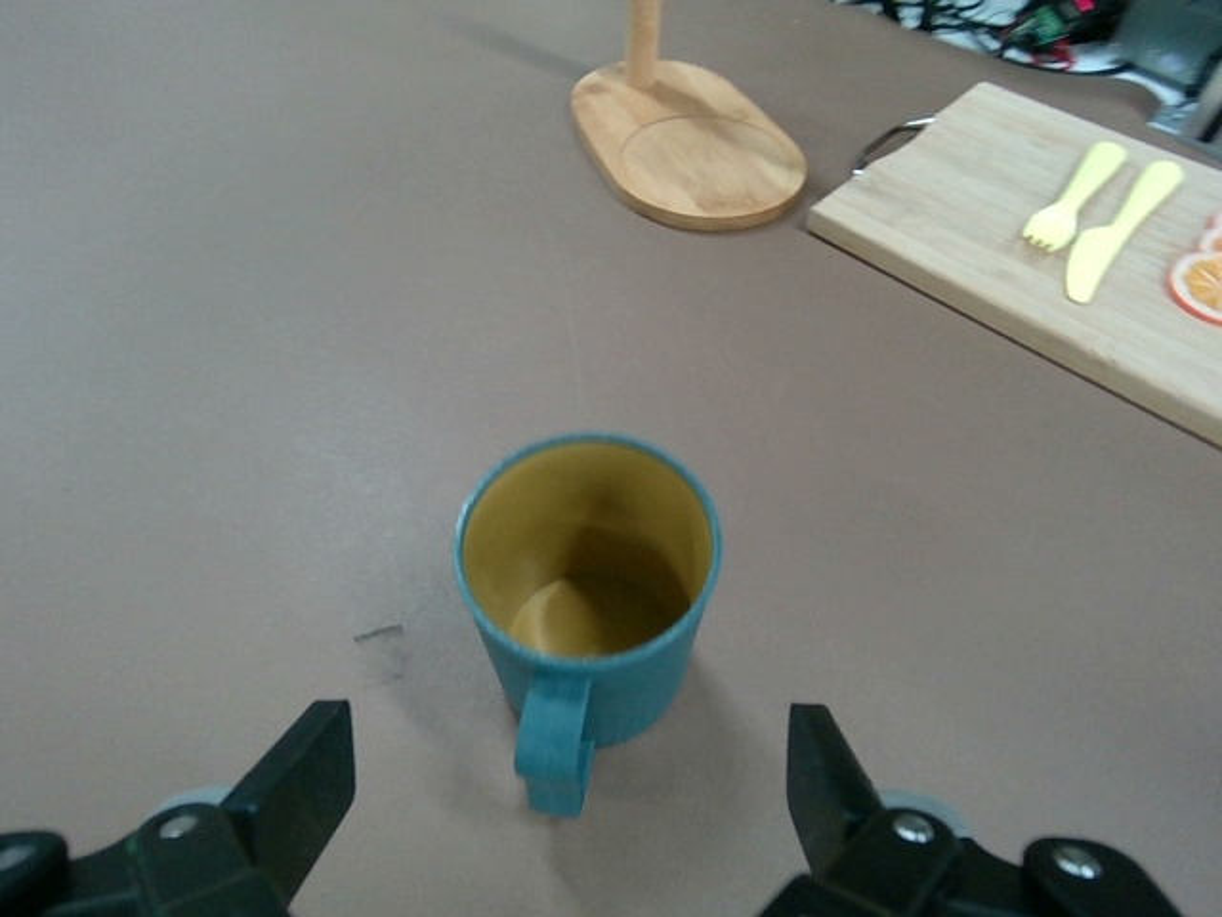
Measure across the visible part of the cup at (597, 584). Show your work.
Actual size ≈ 11.2 cm
Edges: (553, 440), (643, 730)
Size in the image = sqrt((643 - 553)^2 + (730 - 440)^2) = 304 px
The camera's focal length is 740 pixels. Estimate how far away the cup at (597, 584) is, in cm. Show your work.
Distance from the camera = focal length * actual size / size in the image = 740 * 11.2 / 304 = 27.3 cm
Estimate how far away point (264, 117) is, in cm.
55.7
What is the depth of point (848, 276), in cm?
45.5
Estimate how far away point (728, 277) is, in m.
0.45
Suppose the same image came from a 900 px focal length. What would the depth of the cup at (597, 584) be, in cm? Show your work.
Distance from the camera = focal length * actual size / size in the image = 900 * 11.2 / 304 = 33.2 cm
